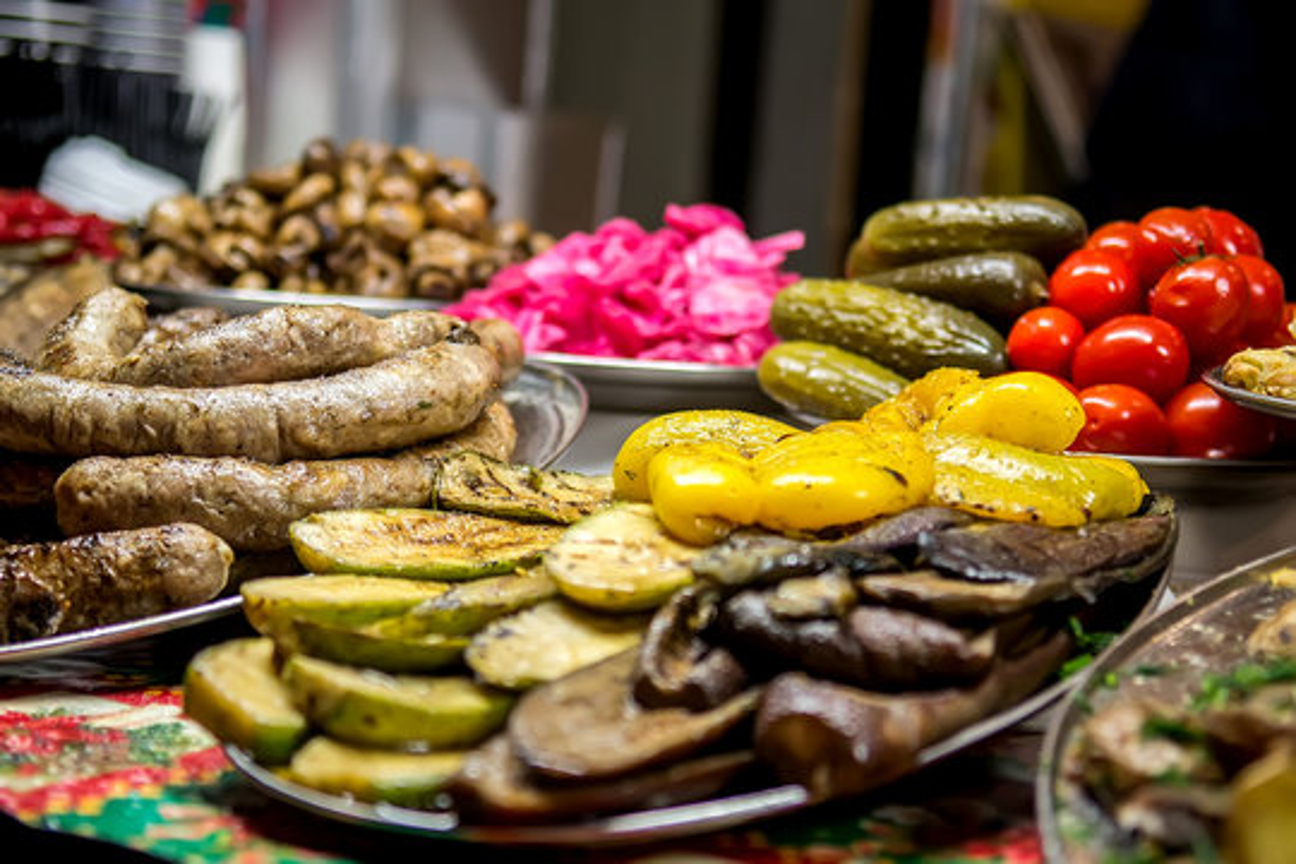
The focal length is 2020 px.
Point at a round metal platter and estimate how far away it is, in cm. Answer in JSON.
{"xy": [673, 814], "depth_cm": 62.0}
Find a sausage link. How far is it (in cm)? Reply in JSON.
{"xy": [258, 486], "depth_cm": 83.5}
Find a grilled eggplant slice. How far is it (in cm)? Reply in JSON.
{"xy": [879, 721], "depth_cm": 62.5}
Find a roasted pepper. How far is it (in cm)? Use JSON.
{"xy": [788, 483], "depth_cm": 73.0}
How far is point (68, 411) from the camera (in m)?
0.848
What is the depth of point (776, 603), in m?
0.667
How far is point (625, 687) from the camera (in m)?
0.656
